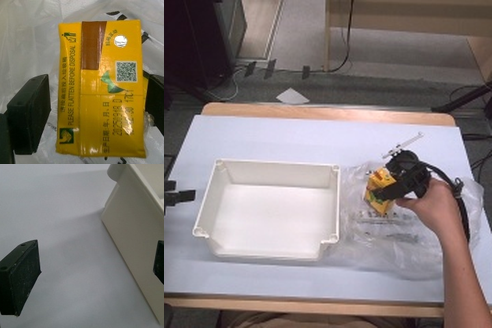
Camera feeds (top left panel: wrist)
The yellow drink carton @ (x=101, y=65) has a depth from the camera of 0.078 meters.
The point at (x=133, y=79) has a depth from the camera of 0.076 meters.
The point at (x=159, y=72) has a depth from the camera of 0.171 meters.
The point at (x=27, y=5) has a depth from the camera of 0.114 meters.
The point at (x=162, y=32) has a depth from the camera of 0.156 meters.
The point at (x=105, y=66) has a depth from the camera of 0.077 meters.
